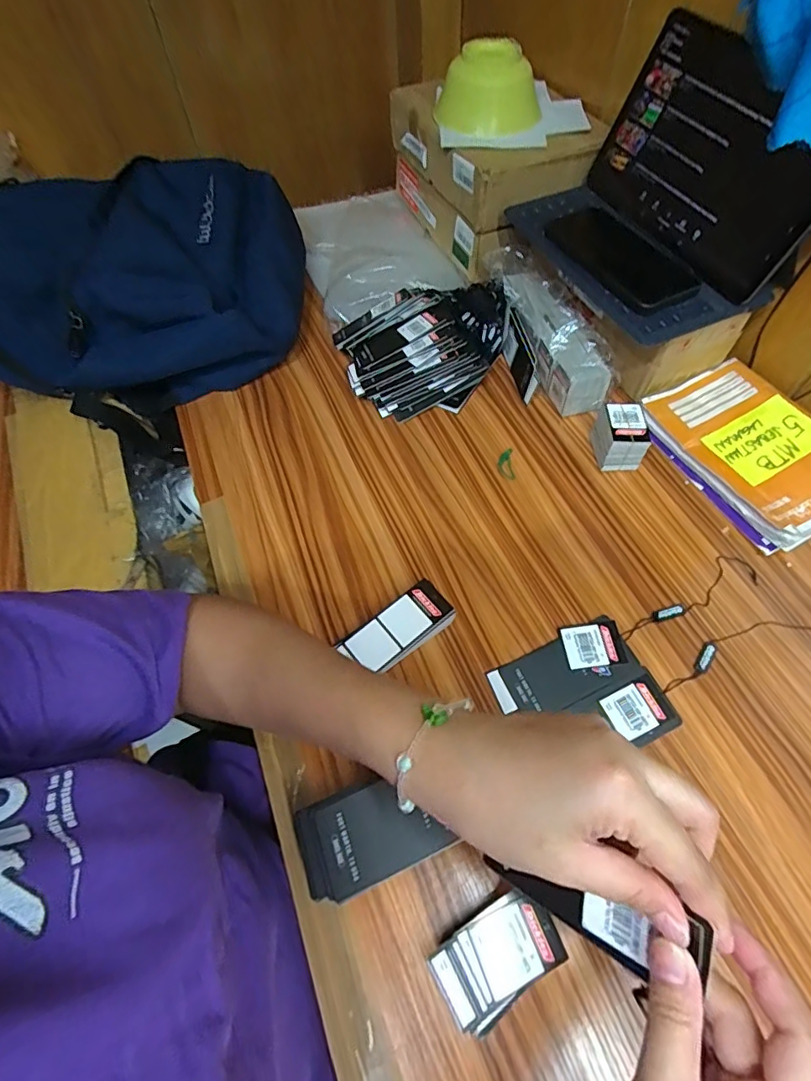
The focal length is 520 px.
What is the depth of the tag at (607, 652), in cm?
44.1
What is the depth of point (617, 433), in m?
0.51
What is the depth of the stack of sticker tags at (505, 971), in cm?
31.7
